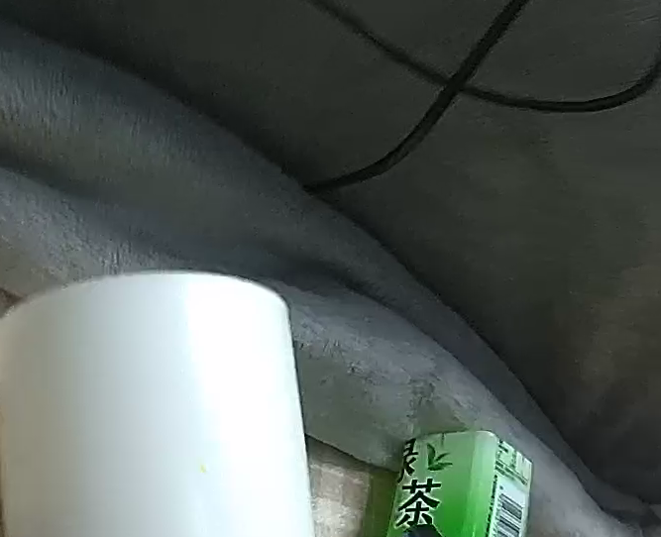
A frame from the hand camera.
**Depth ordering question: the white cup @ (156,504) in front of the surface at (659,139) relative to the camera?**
yes

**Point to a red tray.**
This image doesn't seem to have a red tray in it.

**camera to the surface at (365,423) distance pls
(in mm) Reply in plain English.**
Roughly 209 mm.

